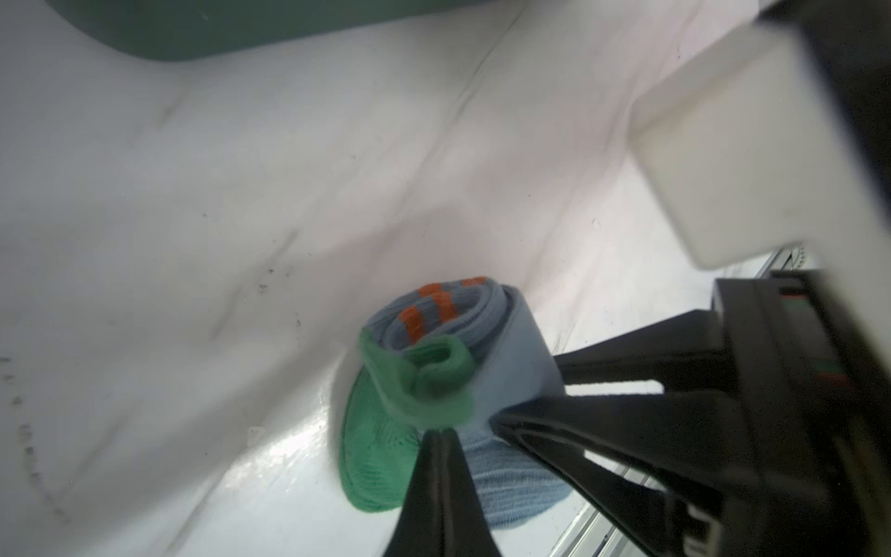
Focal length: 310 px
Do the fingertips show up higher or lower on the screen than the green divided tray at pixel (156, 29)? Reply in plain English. The fingertips are lower in the image.
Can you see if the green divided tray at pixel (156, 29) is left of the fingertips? yep
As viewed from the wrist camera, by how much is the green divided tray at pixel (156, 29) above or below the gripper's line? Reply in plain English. You need 104 mm up.
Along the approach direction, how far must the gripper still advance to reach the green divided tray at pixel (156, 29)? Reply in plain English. Looks like 40 mm.
